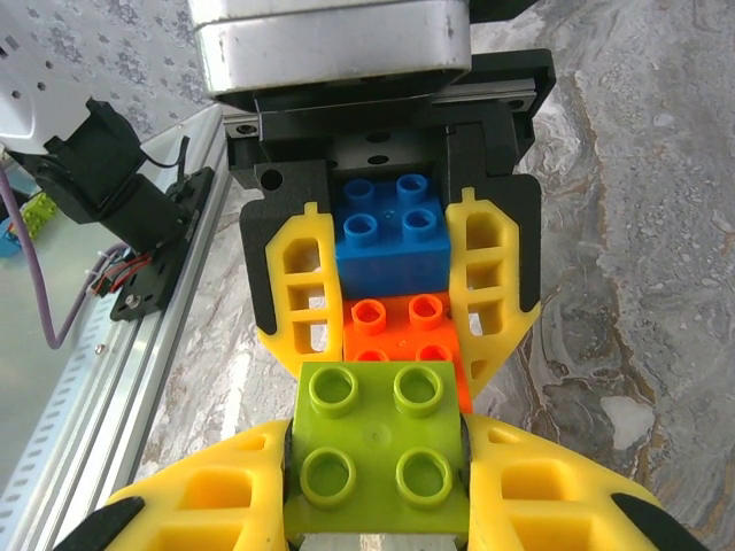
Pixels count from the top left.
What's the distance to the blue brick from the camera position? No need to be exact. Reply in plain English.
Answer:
The picture puts the blue brick at a depth of 12 cm.
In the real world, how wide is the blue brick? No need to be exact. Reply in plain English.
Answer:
To grasp the blue brick, the gripper must open about 3 cm.
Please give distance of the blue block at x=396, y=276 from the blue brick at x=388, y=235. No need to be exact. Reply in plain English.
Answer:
The actual distance between the blue block and the blue brick is close to 1 cm.
